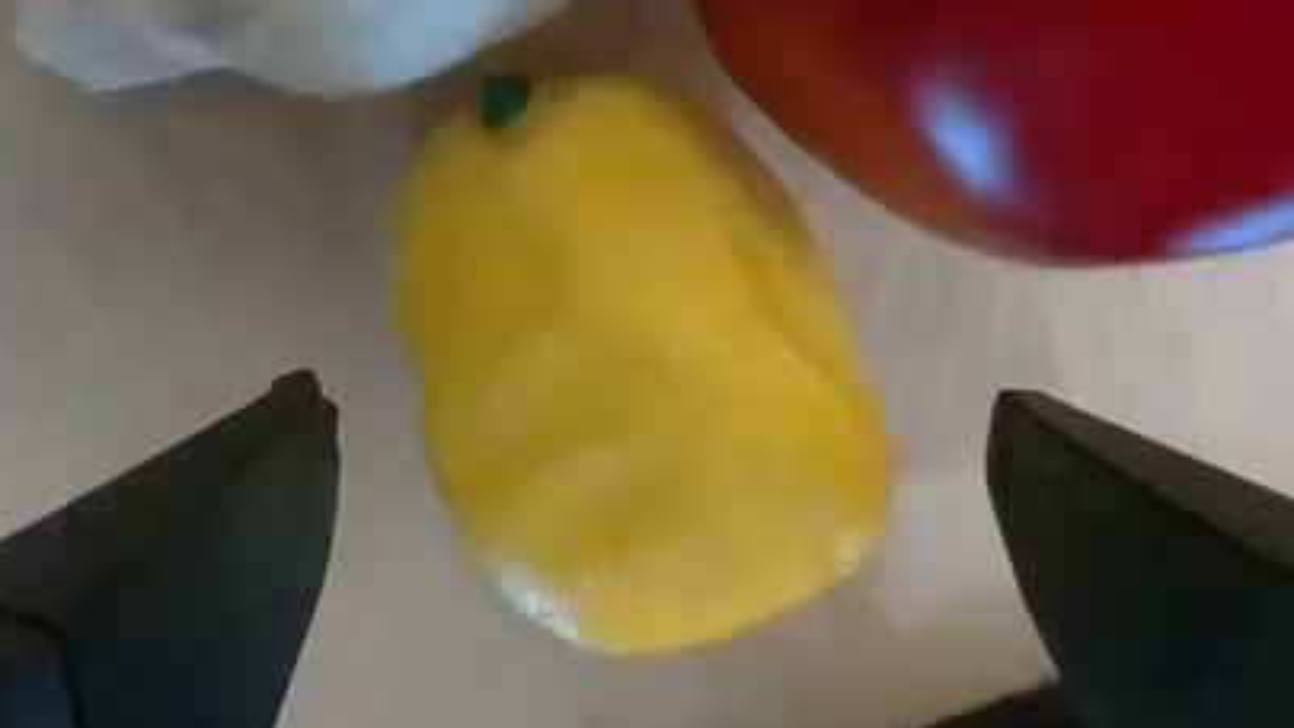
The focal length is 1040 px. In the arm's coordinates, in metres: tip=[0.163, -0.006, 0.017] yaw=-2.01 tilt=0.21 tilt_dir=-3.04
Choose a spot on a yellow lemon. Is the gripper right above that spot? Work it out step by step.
Yellow lemon: pixel (653, 423)
Where the gripper would land: (684, 426)
Offset right in the image ≈ -0.006 m
Offset up in the image ≈ 0.012 m
Image right, in the arm's axes = (cos(yaw), sin(yaw)) = (cos(-2.01), sin(-2.01)) = (-0.425, -0.905)
Image up, in the arm's axes = (-sin(yaw), cos(yaw)) = (0.905, -0.425)
Move = offset right × image right + offset up × image up = -0.006 × (-0.425, -0.905) + 0.012 × (0.905, -0.425) = (0.013, 0.000) m
New position = tip + move = (0.163, -0.006) + (0.013, 0.000) = (0.176, -0.006) m
Distance to move = √(0.013² + 0.000²) = 0.013 m
Lined up (within 0.02 m)? 0.013 < 0.02, so yes
